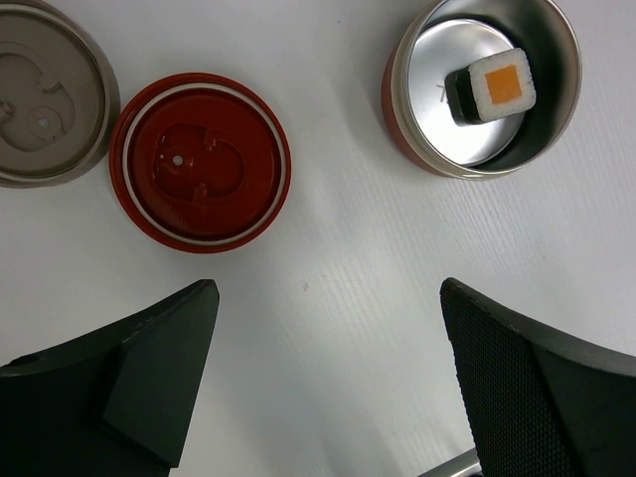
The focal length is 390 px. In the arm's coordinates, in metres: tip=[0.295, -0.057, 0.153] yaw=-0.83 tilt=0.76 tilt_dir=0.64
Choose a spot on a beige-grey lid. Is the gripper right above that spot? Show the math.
Beige-grey lid: at (40, 94)
Going straight down, the gripper lands at: (310, 243)
Gap right in the image ≈ -0.174 m
Gap up in the image ≈ 0.103 m
Image right, in the arm's axes = (cos(yaw), sin(yaw)) = (cos(-0.83), sin(-0.83)) = (0.675, -0.738)
Image up, in the arm's axes = (-sin(yaw), cos(yaw)) = (0.738, 0.675)
Move = gap right × image right + gap up × image up = -0.174 × (0.675, -0.738) + 0.103 × (0.738, 0.675) = (-0.041, 0.198) m
Goal = tip + move = (0.295, -0.057) + (-0.041, 0.198) = (0.254, 0.141) m
Distance to move = √((-0.041)² + 0.198²) = 0.202 m
Lined up (within 0.02 m)? 0.202 ≥ 0.02, so no
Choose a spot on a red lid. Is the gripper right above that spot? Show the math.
Red lid: at (199, 162)
Going straight down, the gripper lands at: (310, 243)
Gap right in the image ≈ -0.076 m
Gap up in the image ≈ 0.059 m
Image right, in the arm's axes = (cos(yaw), sin(yaw)) = (cos(-0.83), sin(-0.83)) = (0.675, -0.738)
Image up, in the arm's axes = (-sin(yaw), cos(yaw)) = (0.738, 0.675)
Move = gap right × image right + gap up × image up = -0.076 × (0.675, -0.738) + 0.059 × (0.738, 0.675) = (-0.008, 0.096) m
Goal = tip + move = (0.295, -0.057) + (-0.008, 0.096) = (0.287, 0.039) m
Distance to move = √((-0.008)² + 0.096²) = 0.096 m
Lined up (within 0.02 m)? 0.096 ≥ 0.02, so no
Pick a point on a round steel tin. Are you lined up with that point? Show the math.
Round steel tin: at (417, 149)
Going straight down, the gripper lands at: (310, 243)
Gap right in the image ≈ 0.069 m
Gap up in the image ≈ 0.065 m
Image right, in the arm's axes = (cos(yaw), sin(yaw)) = (cos(-0.83), sin(-0.83)) = (0.675, -0.738)
Image up, in the arm's axes = (-sin(yaw), cos(yaw)) = (0.738, 0.675)
Move = gap right × image right + gap up × image up = 0.069 × (0.675, -0.738) + 0.065 × (0.738, 0.675) = (0.095, -0.007) m
Goal = tip + move = (0.295, -0.057) + (0.095, -0.007) = (0.390, -0.064) m
Distance to move = √(0.095² + (-0.007)²) = 0.095 m
Lined up (within 0.02 m)? 0.095 ≥ 0.02, so no
